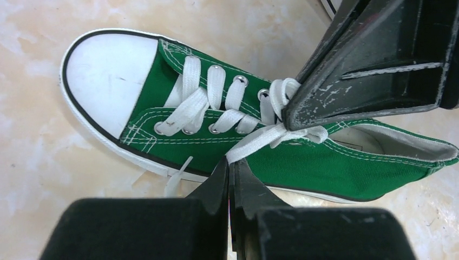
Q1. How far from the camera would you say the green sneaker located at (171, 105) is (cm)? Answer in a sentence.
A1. Relative to the camera, the green sneaker located at (171, 105) sits at a depth of 16.2 cm.

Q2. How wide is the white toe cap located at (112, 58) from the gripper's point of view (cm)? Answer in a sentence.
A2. The true width of the white toe cap located at (112, 58) is 5.9 cm.

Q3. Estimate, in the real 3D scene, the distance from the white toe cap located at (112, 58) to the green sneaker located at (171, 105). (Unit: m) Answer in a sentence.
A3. Measured in 3D, the distance from the white toe cap located at (112, 58) to the green sneaker located at (171, 105) is 0.069 m.

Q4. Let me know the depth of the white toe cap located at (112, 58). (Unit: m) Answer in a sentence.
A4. Measured from the camera, the white toe cap located at (112, 58) is 0.182 m away.

